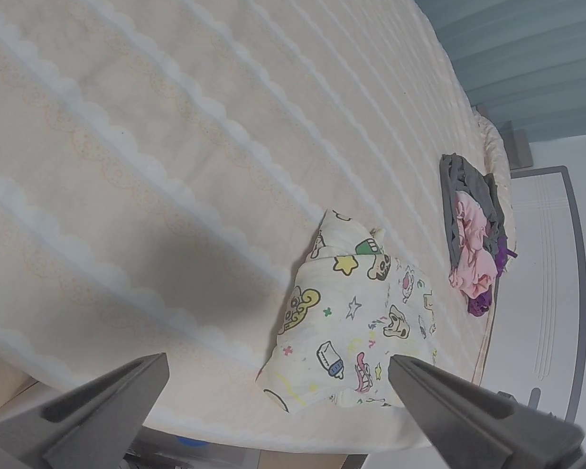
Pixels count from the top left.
1. From where the camera sits, does the spot at pixel (57, 195) lie nearer than the spot at pixel (386, 54)? Return a boolean.
true
2. Which is the more faraway one, the spot at pixel (394, 239) or the spot at pixel (213, 209)?
the spot at pixel (394, 239)
3. In this picture, how far from the camera is the spot at pixel (390, 343)?
~26.6 cm
4. Checking: how far is the spot at pixel (468, 301) from my camera right now?
~65.6 cm
5. camera to the spot at pixel (144, 43) distance pls
~15.1 cm
6. distance from the spot at pixel (468, 301) to the spot at pixel (394, 239)?
~52.8 cm
7. Using depth, how far is the spot at pixel (144, 43) from the spot at pixel (57, 195)?
~14.1 cm
8. The spot at pixel (213, 209) from the spot at pixel (390, 343), distance?
~24.5 cm
